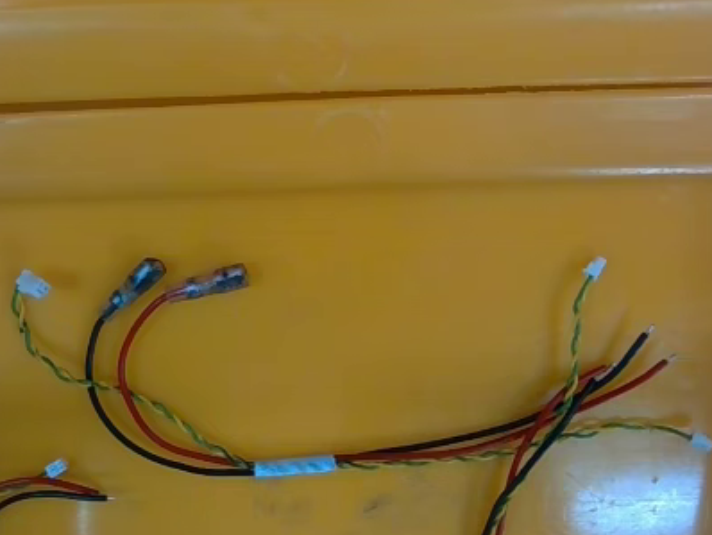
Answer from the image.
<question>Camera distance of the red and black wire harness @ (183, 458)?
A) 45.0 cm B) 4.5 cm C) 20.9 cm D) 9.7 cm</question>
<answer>C) 20.9 cm</answer>
